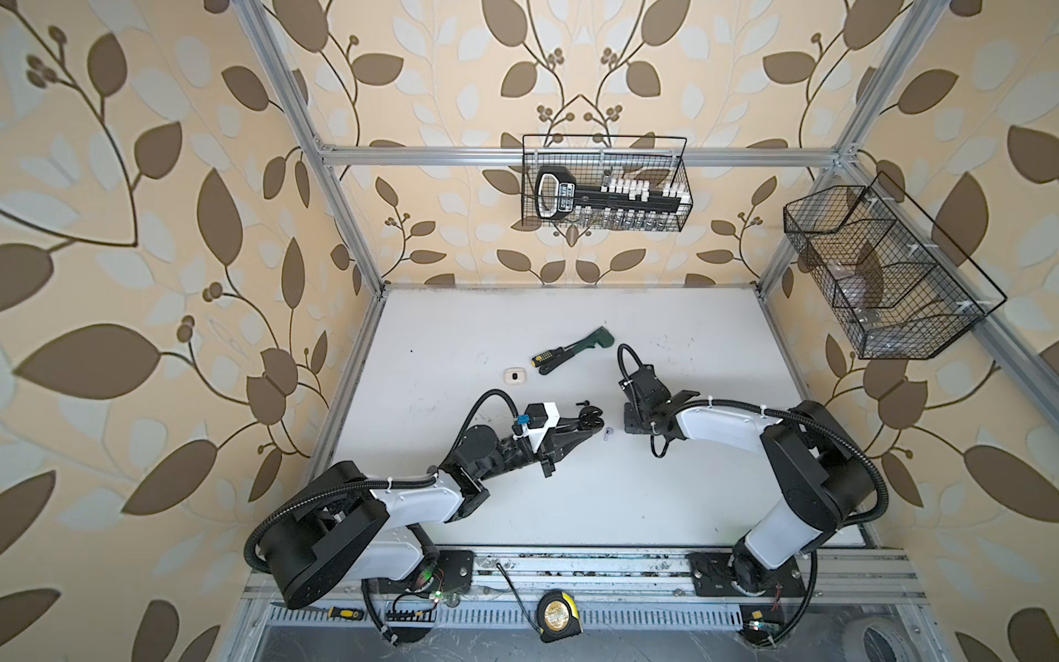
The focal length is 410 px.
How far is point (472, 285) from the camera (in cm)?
124.6
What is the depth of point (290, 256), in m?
0.865
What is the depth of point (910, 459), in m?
0.770
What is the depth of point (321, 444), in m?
0.969
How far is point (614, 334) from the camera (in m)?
1.111
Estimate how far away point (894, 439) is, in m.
0.804
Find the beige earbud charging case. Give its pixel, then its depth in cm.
(512, 376), 100.4 cm
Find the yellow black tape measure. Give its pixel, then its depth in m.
(557, 618), 0.680 m
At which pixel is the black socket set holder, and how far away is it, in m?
(558, 195), 0.849 m
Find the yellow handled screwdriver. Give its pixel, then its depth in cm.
(339, 613), 70.3 cm
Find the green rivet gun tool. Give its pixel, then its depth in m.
(547, 361), 1.041 m
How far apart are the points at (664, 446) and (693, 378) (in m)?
0.322
